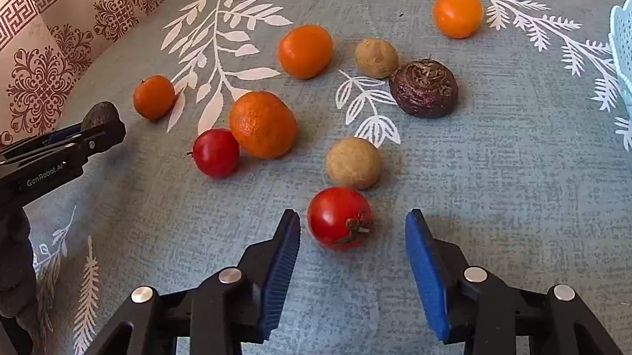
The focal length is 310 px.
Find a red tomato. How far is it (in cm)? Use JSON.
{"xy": [338, 214], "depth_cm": 11.7}
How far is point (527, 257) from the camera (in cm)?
10.8
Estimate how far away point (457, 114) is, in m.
0.17
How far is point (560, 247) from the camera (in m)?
0.11
